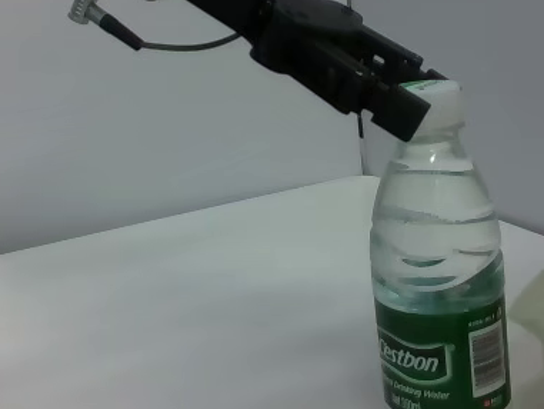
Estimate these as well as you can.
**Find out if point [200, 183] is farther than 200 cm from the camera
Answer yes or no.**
No

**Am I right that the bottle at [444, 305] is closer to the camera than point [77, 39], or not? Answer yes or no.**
Yes

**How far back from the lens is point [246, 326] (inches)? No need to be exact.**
23 in

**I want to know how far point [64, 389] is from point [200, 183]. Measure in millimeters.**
388 mm

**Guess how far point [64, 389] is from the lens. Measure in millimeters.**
539 mm

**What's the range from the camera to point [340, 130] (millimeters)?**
937 mm

